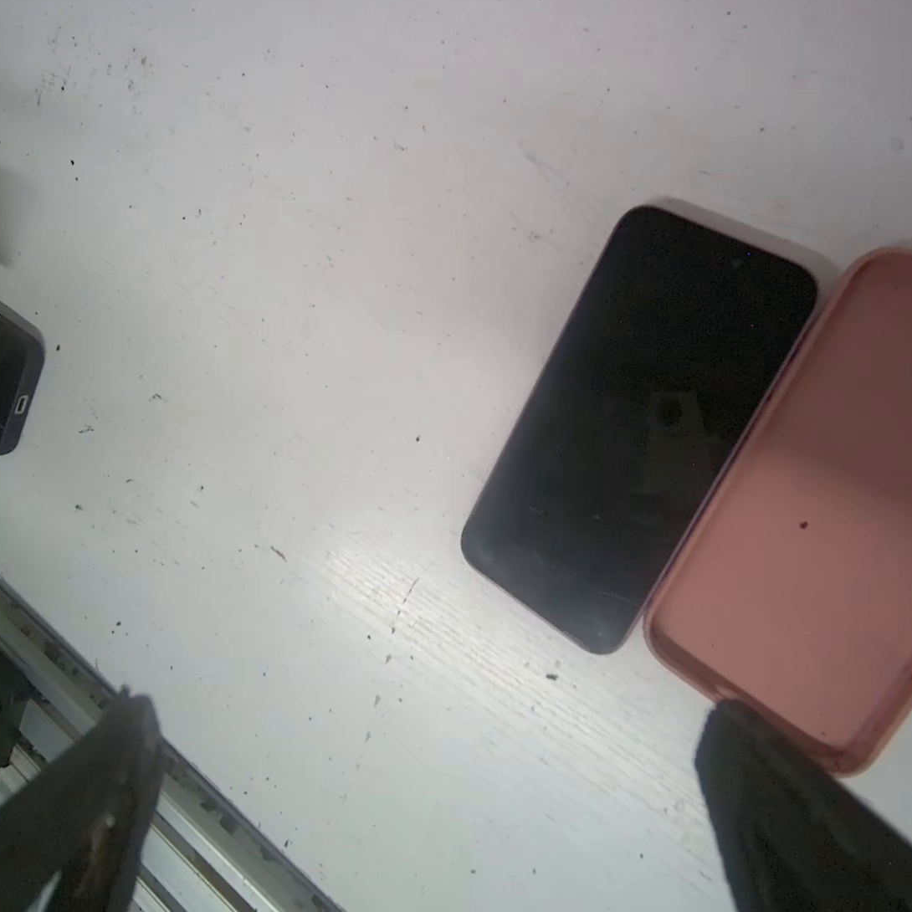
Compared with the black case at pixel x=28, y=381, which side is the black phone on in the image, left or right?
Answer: right
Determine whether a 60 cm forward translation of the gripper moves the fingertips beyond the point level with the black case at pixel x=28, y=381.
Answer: yes
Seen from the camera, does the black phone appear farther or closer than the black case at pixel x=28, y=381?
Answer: closer
